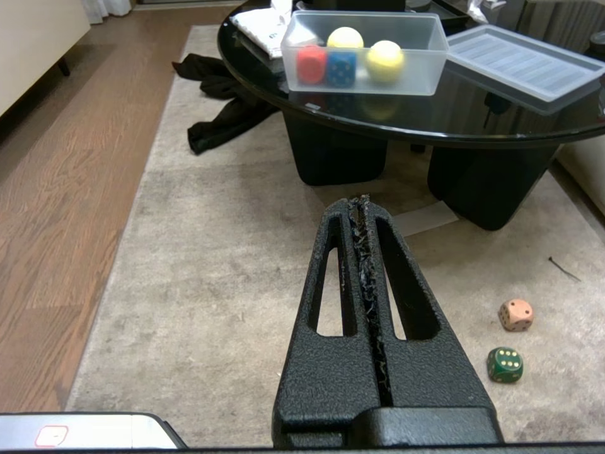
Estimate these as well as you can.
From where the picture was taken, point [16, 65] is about 52.5 inches away.
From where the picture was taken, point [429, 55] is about 23.3 inches away.
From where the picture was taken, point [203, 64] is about 64.2 inches away.
